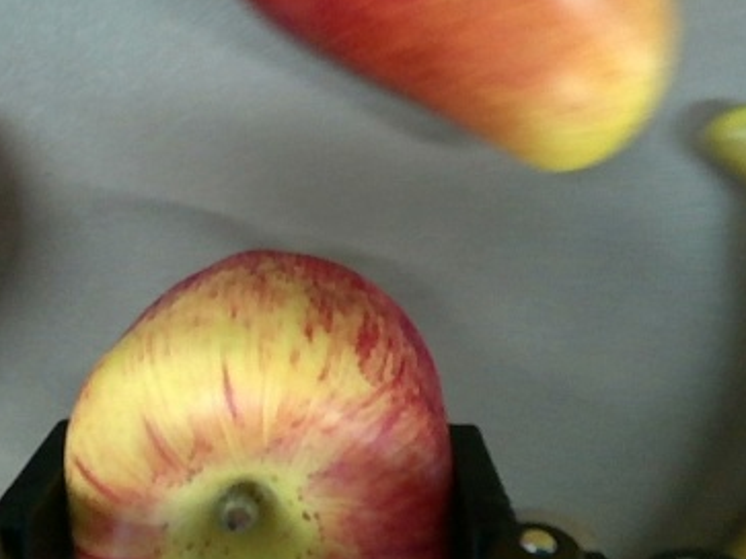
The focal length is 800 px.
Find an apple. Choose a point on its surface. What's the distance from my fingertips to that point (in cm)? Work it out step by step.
Where the fingertips would meet: pixel (266, 484), depth ≈ 16.4 cm
Apple: pixel (257, 457), depth ≈ 12.0 cm
Ahead = object depth - fingertip depth = 12.0 - 16.4 = -4.4 cm
Right of the fingertips ≈ 0.1 cm
Down from the fingertips ≈ -2.1 cm
Straight-line distance = √(ahead² + right² + down²) = √((-4.4)² + 0.1² + (-2.1)²) = 4.9 cm
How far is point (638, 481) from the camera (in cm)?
21.0
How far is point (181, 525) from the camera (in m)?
0.124
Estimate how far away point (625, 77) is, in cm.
15.3
